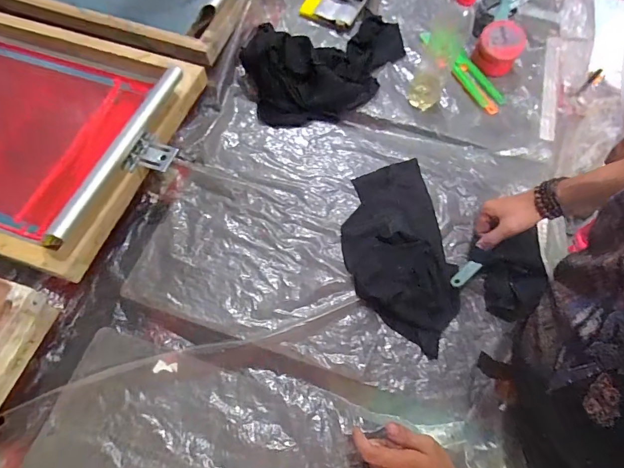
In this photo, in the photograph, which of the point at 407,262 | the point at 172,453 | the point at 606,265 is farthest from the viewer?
the point at 407,262

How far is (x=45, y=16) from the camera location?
0.847 meters

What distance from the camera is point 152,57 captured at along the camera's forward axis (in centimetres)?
75.6

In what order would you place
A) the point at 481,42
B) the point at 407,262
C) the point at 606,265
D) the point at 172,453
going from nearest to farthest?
the point at 606,265 < the point at 172,453 < the point at 407,262 < the point at 481,42

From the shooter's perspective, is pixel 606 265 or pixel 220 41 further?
pixel 220 41

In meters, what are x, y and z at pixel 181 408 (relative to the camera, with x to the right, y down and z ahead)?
(-0.186, 0.246, 0.537)

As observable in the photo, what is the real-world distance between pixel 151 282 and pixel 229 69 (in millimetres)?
481

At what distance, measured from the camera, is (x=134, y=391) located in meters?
0.539

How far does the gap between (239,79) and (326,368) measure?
2.031 ft

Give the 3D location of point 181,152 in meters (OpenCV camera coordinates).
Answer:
(-0.242, -0.151, 0.699)

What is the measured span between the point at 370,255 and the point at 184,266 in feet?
1.025

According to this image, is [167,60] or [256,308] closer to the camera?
[256,308]

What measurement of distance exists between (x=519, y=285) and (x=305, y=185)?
1.296 feet

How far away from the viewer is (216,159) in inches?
28.07

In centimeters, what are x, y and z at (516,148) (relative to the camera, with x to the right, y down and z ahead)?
(41.1, -17.2, 76.1)

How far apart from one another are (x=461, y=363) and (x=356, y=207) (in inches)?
12.00

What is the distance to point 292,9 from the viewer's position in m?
0.891

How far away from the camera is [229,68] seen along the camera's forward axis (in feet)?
2.651

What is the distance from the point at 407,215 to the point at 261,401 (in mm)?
393

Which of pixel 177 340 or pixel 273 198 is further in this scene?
pixel 273 198

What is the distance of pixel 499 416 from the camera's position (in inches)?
21.37

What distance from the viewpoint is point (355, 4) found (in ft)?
2.909

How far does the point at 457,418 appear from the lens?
0.547 meters
